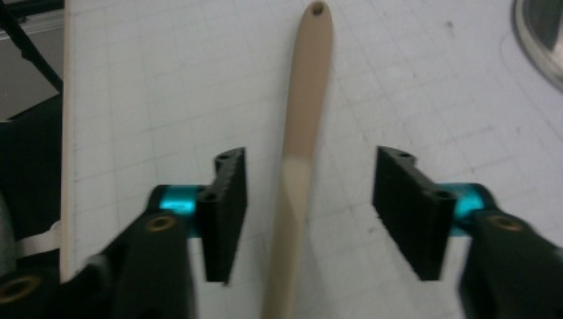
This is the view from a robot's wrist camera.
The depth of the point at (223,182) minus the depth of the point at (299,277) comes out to -0.058 metres.
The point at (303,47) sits 0.180 metres from the camera.
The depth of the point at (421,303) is 0.131 metres.
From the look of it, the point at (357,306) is 0.131 metres from the camera.
